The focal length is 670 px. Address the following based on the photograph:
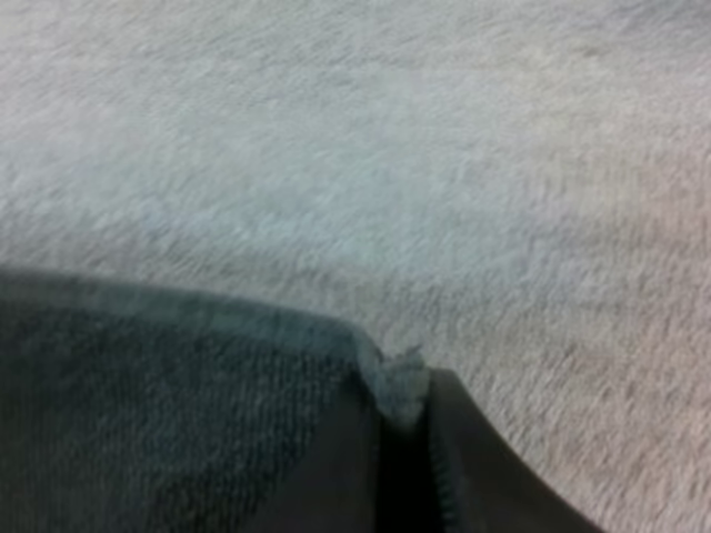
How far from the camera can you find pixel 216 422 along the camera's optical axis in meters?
0.196

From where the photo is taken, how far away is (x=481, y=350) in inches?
7.59

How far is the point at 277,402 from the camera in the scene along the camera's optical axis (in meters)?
0.193

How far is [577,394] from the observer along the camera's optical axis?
0.185m

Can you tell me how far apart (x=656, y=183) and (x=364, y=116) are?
9.1cm

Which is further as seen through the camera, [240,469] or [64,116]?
[64,116]

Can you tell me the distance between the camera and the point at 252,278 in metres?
0.211

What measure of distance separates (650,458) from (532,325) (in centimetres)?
4.5

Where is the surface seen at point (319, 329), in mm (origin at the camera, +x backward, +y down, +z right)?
(-201, 16, -13)

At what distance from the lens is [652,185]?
0.198 metres

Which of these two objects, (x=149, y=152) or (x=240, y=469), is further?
(x=149, y=152)

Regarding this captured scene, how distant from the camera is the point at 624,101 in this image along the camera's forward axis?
20.7 centimetres

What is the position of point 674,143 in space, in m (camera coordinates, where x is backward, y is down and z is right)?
(-0.201, -0.039, 0.092)

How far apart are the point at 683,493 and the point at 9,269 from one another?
0.702ft

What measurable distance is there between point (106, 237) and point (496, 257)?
126 millimetres

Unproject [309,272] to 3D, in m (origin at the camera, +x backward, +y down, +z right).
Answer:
(-0.208, -0.001, -0.017)

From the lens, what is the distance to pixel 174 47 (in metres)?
0.240

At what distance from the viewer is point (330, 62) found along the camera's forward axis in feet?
0.748

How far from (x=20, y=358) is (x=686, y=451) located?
196 millimetres

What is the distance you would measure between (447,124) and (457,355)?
0.074 meters
